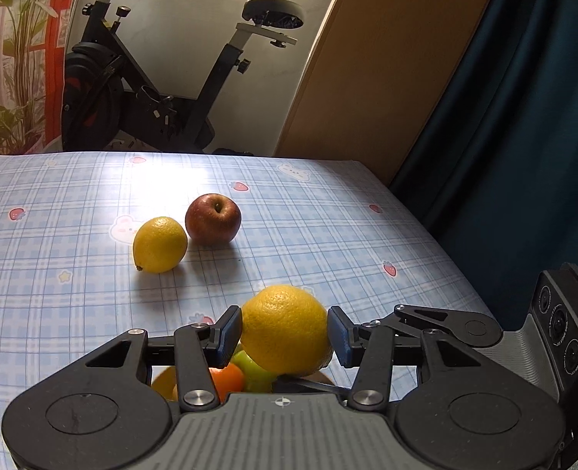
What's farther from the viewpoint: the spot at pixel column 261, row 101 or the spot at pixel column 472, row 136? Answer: spot at pixel column 261, row 101
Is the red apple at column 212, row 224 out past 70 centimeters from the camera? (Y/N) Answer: N
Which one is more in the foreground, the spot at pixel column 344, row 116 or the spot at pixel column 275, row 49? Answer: spot at pixel column 344, row 116
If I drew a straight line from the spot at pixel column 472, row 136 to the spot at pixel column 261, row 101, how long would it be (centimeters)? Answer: 93.8
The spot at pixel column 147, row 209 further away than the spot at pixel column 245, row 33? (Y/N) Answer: N
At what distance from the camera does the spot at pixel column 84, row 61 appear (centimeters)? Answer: 72.6
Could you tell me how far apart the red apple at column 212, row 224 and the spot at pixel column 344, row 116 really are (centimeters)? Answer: 47.8
